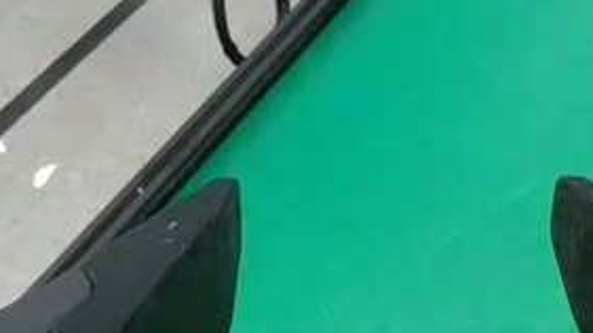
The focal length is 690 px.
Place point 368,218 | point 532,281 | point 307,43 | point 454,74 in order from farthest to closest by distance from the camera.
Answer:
point 307,43, point 454,74, point 368,218, point 532,281

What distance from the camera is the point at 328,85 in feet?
1.53

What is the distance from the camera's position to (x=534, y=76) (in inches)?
16.98

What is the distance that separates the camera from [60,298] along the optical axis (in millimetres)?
70

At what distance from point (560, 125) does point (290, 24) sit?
0.20 metres

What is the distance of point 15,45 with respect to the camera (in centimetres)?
204.7

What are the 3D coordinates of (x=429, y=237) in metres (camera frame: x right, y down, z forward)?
(0.076, 0.039, 0.388)

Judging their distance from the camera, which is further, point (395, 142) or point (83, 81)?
point (83, 81)

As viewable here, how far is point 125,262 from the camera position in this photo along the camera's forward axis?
7.8 cm

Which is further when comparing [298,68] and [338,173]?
[298,68]

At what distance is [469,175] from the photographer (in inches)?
15.86

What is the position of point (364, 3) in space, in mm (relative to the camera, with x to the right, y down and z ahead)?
(51, -122, 501)

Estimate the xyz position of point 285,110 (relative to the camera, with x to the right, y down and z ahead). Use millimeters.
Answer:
(-6, -38, 461)

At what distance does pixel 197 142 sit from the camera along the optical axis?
17.64 inches

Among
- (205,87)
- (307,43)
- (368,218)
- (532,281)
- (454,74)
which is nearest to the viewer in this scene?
(532,281)

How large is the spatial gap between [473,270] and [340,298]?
0.07m

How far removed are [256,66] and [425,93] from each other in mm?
117

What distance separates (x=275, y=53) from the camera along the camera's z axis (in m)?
0.47

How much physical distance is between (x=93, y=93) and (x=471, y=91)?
5.149 feet

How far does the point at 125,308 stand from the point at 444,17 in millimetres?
443

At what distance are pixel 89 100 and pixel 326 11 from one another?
1.47m

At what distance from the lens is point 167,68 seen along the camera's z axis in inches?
72.31

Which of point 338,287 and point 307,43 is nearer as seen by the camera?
point 338,287
